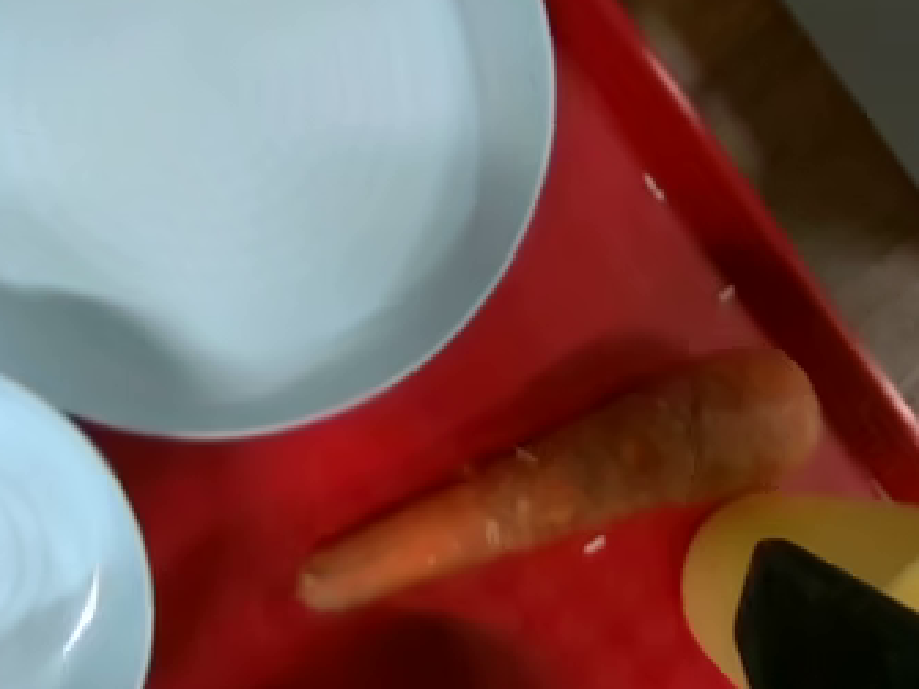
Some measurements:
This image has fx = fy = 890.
Suppose two copies of the carrot slid sideways at the same speed in opposite directions. Which way, right or left, is the one that exits the photo first going? Return JSON.
Answer: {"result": "right"}
Is the carrot's pixel x-coordinate less than half the image width? Return JSON.
Answer: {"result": "no"}
After a pan to centre the plate seen at (196, 45) that stops halfway, on which side of centre does the plate seen at (196, 45) remain, left or right? Return JSON.
Answer: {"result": "left"}
